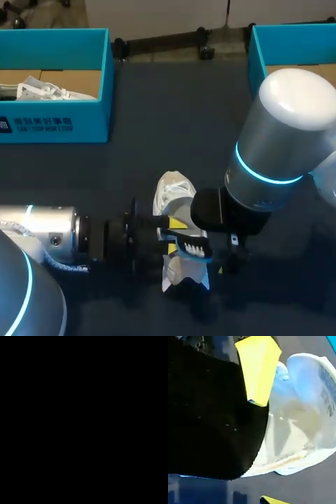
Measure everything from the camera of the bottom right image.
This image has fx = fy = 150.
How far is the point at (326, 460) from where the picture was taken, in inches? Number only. 10.4
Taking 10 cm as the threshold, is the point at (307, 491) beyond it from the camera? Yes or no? Yes.
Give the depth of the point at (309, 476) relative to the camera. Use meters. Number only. 0.243
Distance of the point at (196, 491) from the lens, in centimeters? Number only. 18.5
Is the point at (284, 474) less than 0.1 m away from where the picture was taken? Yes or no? No.
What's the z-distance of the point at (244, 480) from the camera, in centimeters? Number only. 20.9
